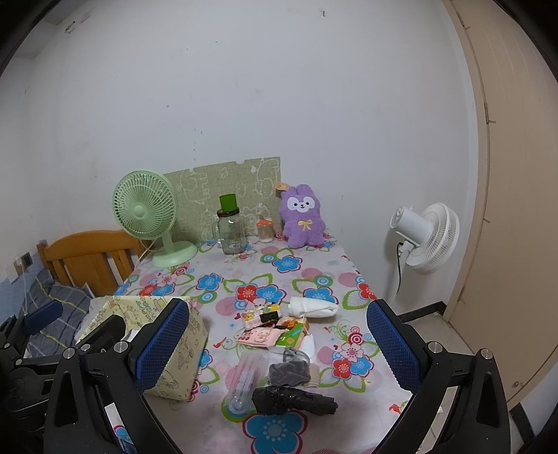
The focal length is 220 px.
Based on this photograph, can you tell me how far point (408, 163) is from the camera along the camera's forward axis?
0.74 m

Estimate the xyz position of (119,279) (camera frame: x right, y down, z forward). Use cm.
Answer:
(-77.6, 19.6, 83.6)

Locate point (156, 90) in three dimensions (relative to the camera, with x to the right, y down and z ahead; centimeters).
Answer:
(-44.2, -54.7, 55.6)

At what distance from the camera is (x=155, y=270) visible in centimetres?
61.8

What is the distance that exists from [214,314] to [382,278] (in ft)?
2.73

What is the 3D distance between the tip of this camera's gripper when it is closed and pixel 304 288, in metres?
0.37

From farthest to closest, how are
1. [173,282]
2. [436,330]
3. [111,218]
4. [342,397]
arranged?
[436,330]
[111,218]
[173,282]
[342,397]

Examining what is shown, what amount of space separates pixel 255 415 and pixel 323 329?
198 mm

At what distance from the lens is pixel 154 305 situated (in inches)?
13.21

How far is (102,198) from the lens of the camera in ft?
2.26

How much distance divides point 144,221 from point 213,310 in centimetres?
32.7

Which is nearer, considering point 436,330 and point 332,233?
point 332,233

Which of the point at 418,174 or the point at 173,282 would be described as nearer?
the point at 173,282

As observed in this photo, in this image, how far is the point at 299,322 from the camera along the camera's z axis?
13.80 inches

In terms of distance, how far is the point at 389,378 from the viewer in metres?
0.24

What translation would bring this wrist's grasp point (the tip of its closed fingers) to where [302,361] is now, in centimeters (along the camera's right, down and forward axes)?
(3.3, 12.9, 12.7)

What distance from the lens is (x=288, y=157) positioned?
2.338 ft

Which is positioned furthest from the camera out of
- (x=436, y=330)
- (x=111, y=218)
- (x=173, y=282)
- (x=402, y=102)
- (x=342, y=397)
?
(x=436, y=330)

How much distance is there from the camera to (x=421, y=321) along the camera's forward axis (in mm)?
1106

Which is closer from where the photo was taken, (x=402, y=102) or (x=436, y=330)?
(x=402, y=102)

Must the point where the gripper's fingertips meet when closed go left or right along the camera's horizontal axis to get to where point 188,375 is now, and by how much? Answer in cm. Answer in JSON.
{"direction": "left", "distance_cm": 13.3}

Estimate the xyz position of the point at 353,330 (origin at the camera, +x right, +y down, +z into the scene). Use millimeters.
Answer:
(139, 167, 351)

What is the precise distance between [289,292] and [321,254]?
19.4cm

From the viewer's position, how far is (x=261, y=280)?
1.744 ft

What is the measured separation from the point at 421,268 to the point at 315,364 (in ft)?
1.92

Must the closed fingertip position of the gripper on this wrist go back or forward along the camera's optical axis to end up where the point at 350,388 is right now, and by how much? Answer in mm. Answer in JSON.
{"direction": "forward", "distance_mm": 116}

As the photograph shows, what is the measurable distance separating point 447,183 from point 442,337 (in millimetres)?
916
